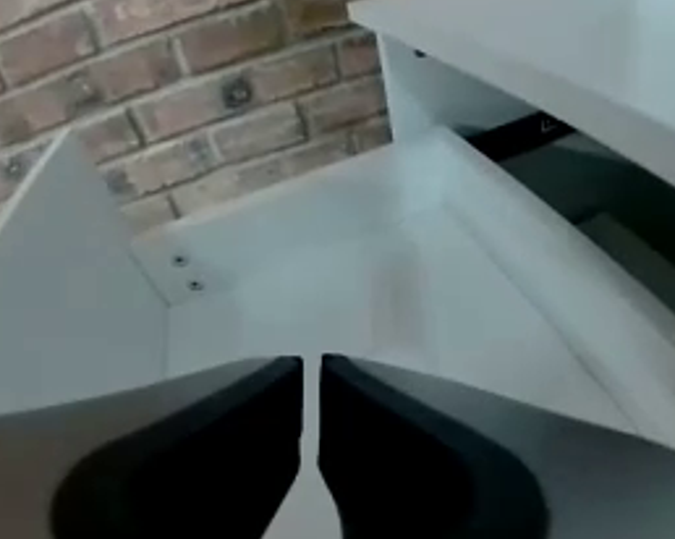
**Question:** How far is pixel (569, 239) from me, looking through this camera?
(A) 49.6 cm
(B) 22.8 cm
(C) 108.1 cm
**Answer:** (B)

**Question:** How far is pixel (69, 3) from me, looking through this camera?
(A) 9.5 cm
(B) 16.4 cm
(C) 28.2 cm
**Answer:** (C)

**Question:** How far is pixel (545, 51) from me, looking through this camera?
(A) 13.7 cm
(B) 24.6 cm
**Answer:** (A)

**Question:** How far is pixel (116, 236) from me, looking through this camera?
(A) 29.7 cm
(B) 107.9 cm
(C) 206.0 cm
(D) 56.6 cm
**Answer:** (A)

